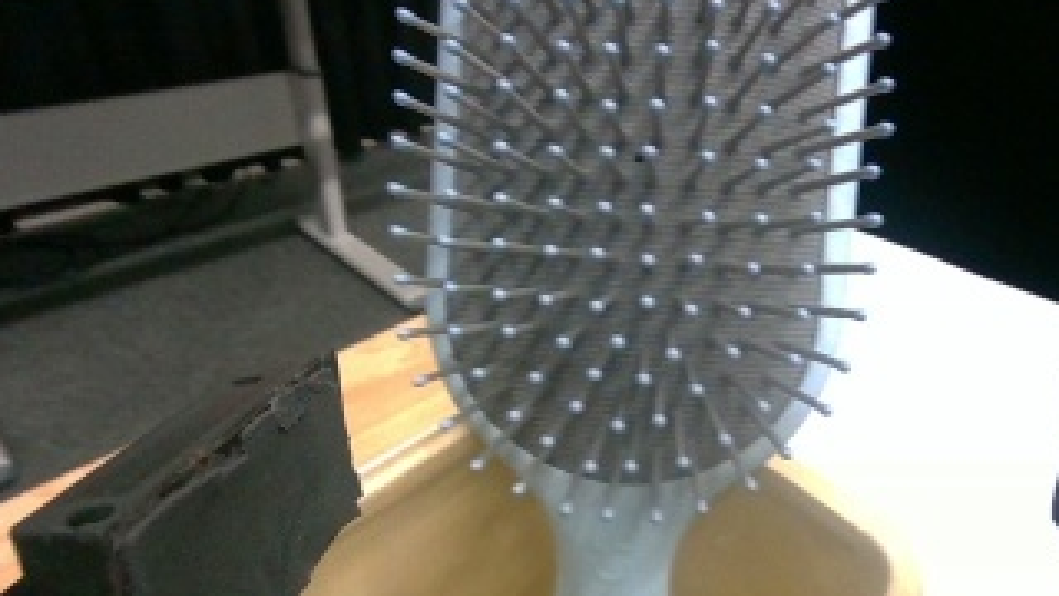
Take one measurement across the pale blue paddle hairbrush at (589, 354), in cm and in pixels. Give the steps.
True span ≈ 6.0 cm
Endpoints: (438, 354), (835, 354)
Span in the image = 835 − 438 = 397 px
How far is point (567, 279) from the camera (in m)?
0.097
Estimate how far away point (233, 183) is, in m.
1.944
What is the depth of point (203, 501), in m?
0.062
